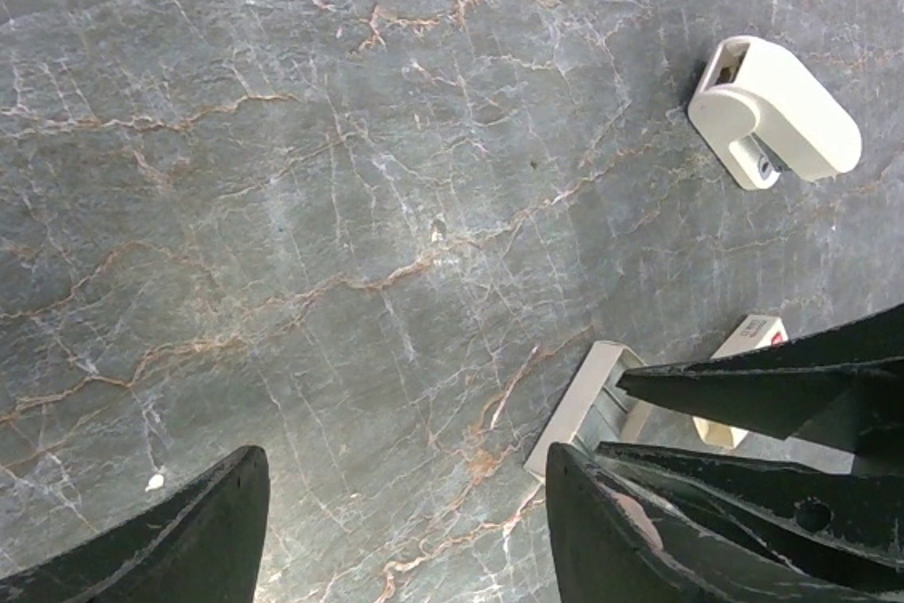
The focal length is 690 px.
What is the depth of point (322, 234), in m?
0.189
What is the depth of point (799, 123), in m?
0.249
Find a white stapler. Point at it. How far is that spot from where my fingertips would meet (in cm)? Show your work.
Where the fingertips would meet: pixel (403, 461), depth: about 14.9 cm
White stapler: pixel (762, 107), depth: about 24.9 cm
Ahead = object depth - fingertip depth = 24.9 - 14.9 = 10.0 cm
Right of the fingertips: about 12.9 cm
Down from the fingertips: about -11.5 cm
Total distance = sqrt(ahead^2 + right^2 + down^2) = sqrt(10.0^2 + 12.9^2 + (-11.5)^2) = 20.0 cm
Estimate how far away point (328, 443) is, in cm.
19.9
